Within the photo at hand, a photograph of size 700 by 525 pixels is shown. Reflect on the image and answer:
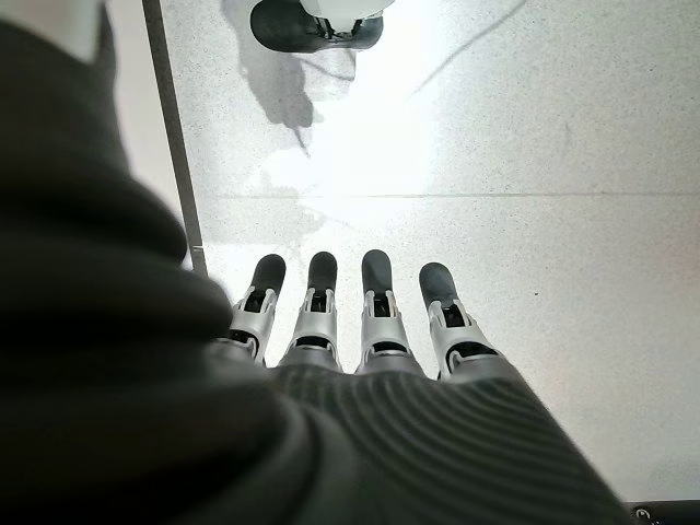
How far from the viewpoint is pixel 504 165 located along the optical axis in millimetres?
500

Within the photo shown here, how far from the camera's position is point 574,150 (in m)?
0.478

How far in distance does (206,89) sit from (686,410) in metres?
1.077

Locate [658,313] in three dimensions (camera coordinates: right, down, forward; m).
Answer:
(0.586, 0.083, 0.557)

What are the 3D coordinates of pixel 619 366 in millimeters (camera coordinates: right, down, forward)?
(559, 190, 607)

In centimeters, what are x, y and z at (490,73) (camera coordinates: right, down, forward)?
(23.5, -26.9, 45.5)

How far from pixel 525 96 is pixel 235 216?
48.3cm

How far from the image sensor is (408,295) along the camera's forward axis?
0.620 meters

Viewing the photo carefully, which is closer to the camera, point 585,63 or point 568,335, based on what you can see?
point 585,63

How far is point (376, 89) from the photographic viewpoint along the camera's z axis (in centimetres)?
48.0

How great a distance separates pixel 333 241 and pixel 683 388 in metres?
0.736

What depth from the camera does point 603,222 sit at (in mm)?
512

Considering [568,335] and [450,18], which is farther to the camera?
[568,335]

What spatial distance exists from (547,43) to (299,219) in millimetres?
430

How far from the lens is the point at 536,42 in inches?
17.02

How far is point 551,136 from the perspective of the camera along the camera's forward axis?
1.559 ft

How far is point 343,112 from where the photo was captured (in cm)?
49.8

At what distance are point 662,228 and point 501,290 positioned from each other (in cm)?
25.1

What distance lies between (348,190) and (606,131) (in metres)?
0.379

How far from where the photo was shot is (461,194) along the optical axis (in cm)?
52.7
